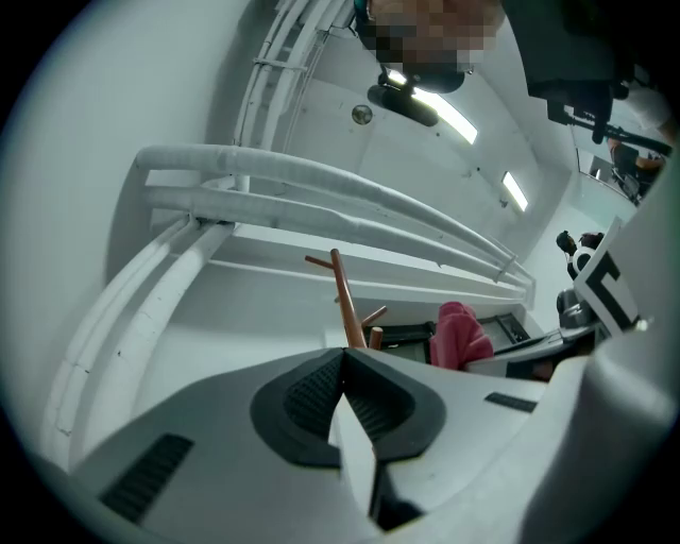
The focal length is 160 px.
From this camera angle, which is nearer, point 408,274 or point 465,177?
point 408,274

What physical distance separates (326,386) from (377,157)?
6.657ft

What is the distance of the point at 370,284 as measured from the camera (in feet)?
3.16

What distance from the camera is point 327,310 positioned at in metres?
0.70

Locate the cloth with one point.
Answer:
[459, 335]

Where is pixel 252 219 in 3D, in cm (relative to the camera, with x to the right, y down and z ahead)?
(-37.7, -22.5, 61.0)

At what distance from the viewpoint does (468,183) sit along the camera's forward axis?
186.2 cm

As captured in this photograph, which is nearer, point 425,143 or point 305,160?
point 305,160

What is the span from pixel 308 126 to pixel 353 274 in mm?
1515

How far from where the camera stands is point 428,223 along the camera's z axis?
31.98 inches

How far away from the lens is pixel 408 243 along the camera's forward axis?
86.7cm

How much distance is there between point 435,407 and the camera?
41 millimetres

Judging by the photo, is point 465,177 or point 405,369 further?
point 465,177

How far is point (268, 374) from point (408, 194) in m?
2.28

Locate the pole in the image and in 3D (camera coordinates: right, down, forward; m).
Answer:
[344,301], at (0.008, 0.067, 0.365)

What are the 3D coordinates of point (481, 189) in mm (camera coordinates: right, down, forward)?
(2312, -1363, 1953)

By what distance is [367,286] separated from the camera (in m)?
0.93

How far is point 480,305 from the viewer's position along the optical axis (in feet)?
4.36

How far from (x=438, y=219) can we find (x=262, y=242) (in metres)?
0.96
